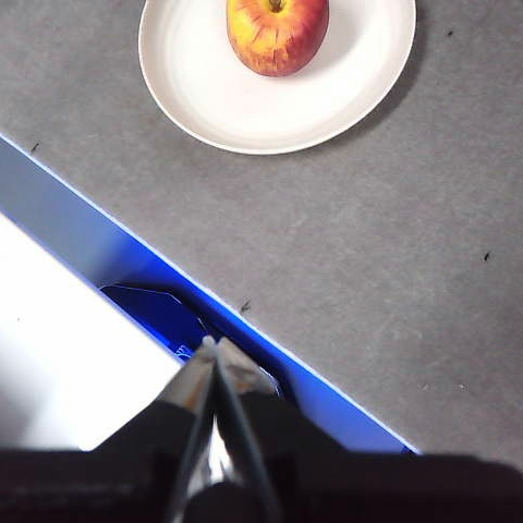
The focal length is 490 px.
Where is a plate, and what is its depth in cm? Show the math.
Location: (220, 98)
Endpoints: (144, 77), (398, 77)
Apparent span = 398 − 144 = 254 px
True span ≈ 18.3 cm
Distance = focal length × true span / apparent span = 490 × 18.3 / 254 = 35.3 cm
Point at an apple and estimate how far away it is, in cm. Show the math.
Location: (278, 32)
Endpoints: (228, 38), (323, 38)
Apparent span = 323 − 228 = 95 px
True span ≈ 6.4 cm
Distance = focal length × true span / apparent span = 490 × 6.4 / 95 = 33.0 cm
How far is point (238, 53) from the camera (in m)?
0.35
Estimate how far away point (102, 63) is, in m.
0.41
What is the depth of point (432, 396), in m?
0.32
